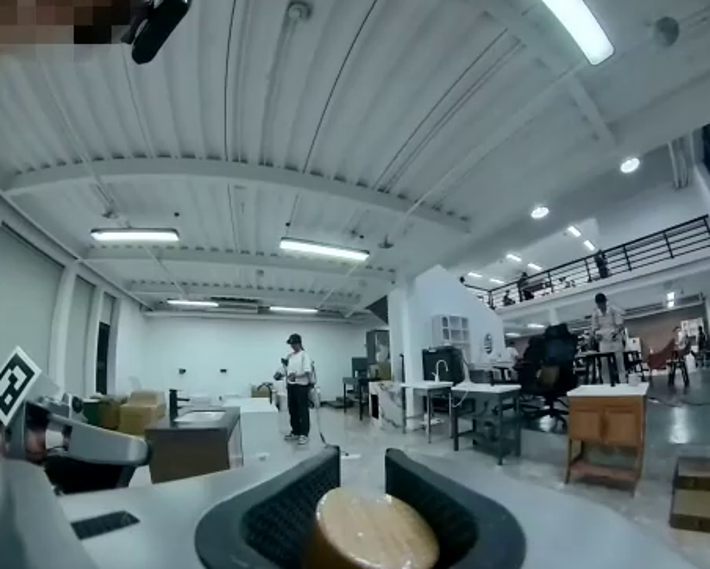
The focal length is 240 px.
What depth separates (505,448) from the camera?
1892 mm

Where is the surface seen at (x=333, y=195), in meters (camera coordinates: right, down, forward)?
(-0.204, -0.860, 2.287)

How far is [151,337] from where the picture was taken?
14.142ft

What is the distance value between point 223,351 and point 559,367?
5.925 meters

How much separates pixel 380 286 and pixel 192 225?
11.618ft

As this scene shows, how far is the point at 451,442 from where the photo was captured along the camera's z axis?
2.496 metres

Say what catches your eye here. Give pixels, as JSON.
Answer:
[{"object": "round wooden lid", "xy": [373, 544]}]

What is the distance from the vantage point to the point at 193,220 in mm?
2748

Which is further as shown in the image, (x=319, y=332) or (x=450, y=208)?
(x=319, y=332)

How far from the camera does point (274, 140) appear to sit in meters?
1.864

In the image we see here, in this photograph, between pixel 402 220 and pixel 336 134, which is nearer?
pixel 336 134

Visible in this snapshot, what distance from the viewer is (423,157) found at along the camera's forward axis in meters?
2.083

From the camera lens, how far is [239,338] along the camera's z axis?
4924 mm

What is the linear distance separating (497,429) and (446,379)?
1254 mm

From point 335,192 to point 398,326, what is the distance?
9.590ft

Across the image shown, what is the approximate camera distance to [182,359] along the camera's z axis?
443.4 centimetres

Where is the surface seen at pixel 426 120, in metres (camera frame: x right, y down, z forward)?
(0.540, -1.316, 1.710)

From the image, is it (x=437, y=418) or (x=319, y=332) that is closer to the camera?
(x=437, y=418)
